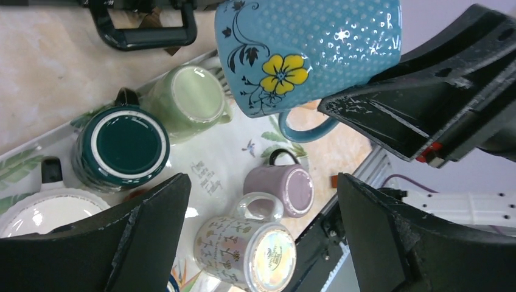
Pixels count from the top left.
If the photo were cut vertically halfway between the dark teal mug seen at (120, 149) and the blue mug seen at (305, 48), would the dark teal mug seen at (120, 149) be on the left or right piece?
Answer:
Left
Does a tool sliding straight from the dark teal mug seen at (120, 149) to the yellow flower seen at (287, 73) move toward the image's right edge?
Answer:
Yes
